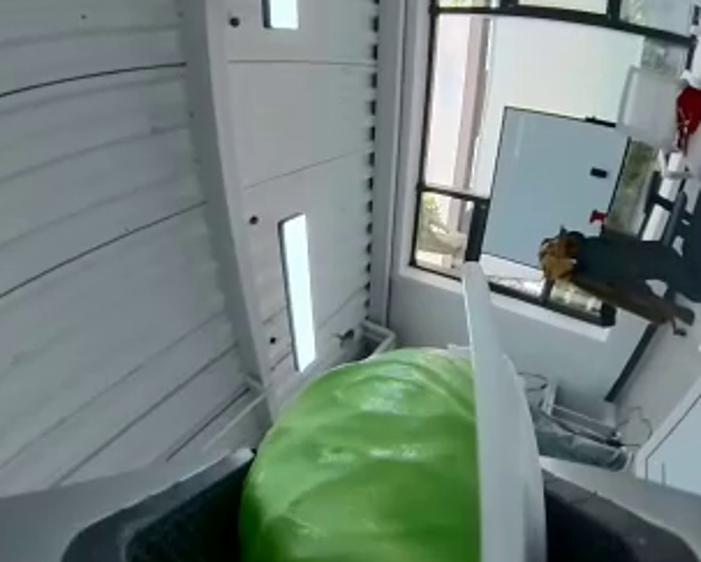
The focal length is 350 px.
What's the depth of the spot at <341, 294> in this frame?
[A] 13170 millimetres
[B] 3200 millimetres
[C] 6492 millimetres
[B]
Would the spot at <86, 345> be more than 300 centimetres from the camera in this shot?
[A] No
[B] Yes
[A]
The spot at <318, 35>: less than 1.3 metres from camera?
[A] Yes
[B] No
[B]
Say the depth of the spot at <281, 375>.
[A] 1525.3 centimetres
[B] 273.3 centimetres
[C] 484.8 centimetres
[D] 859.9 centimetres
[B]
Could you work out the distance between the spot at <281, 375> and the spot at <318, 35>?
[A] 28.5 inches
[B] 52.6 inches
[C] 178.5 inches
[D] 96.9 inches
[D]
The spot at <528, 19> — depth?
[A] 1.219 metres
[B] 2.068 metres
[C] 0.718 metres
[B]
